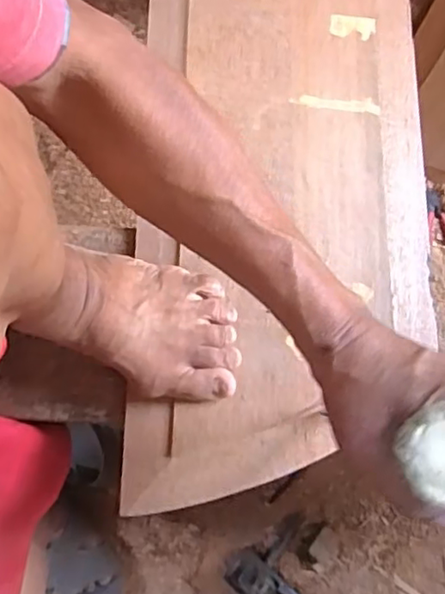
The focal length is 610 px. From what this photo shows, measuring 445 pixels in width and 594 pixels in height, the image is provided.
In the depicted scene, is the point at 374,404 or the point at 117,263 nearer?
the point at 374,404

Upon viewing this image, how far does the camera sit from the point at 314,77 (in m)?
0.586

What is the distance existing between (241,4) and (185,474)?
45.7cm

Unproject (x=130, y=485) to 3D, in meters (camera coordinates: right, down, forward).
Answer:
(-0.073, 0.151, 0.544)

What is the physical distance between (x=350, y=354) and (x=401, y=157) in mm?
307

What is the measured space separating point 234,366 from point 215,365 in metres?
0.020

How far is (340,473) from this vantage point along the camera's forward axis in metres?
1.134

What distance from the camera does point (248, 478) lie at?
540mm

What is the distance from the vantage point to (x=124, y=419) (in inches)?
22.22

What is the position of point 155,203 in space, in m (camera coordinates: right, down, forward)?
(-0.038, -0.057, 0.355)

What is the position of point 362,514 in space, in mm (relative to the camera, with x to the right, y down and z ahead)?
(255, 376, 1131)

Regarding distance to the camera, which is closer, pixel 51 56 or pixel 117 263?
pixel 51 56

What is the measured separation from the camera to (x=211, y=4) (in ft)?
1.985

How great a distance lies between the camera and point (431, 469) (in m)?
0.301

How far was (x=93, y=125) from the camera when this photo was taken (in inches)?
13.46

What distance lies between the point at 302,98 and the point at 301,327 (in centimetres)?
31.8

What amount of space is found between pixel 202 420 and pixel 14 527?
0.200m

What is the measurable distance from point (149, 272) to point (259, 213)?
0.209 m

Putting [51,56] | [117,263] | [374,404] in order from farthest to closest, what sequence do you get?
[117,263], [374,404], [51,56]

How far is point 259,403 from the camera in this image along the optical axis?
0.544m

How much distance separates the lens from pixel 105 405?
22.39 inches

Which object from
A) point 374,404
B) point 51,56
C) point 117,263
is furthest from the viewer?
point 117,263
